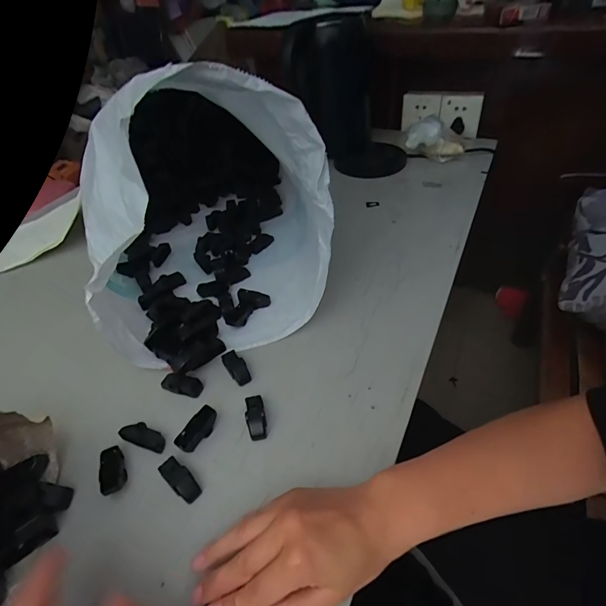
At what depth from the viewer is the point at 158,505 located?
0.339m

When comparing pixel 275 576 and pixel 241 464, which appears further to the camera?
pixel 241 464

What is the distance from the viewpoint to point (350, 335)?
0.456m

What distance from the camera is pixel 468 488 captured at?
27.7cm

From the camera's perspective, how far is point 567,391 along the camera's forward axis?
2.296 ft

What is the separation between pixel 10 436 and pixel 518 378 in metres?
1.130

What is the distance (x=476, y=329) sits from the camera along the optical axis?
3.572ft

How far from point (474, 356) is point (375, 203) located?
609 millimetres

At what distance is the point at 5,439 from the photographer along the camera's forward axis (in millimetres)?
362

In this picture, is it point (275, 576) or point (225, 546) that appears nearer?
point (275, 576)

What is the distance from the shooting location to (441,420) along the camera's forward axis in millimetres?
534

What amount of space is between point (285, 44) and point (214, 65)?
0.491m

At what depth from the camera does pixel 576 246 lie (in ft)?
2.388

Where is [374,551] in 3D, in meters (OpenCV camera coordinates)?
(0.049, 0.170, 0.262)

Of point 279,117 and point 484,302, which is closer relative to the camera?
point 279,117

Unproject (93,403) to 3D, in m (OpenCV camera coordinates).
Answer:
(-0.231, 0.111, 0.421)

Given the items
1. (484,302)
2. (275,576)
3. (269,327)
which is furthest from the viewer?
(484,302)

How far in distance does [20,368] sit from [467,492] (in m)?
0.480

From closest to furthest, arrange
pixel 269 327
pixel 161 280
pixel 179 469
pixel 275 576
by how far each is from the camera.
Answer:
1. pixel 275 576
2. pixel 179 469
3. pixel 269 327
4. pixel 161 280

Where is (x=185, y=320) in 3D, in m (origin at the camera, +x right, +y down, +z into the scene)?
(-0.149, 0.023, 0.483)

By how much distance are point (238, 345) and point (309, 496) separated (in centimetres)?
21.8

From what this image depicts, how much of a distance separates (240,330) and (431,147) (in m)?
0.586

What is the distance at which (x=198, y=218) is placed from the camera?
69.9 centimetres
